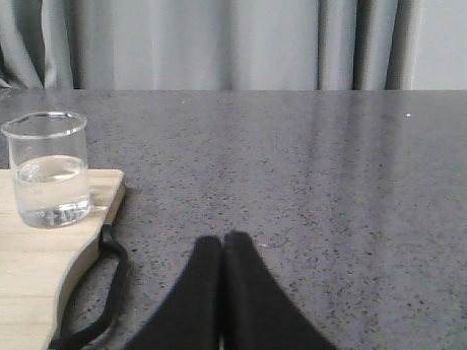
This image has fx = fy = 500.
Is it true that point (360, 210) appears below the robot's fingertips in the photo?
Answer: no
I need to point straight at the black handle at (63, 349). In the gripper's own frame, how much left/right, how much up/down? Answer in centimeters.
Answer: left by 7.1; down by 9.2
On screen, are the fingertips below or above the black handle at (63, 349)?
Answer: above
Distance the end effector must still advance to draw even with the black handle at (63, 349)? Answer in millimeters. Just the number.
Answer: 73
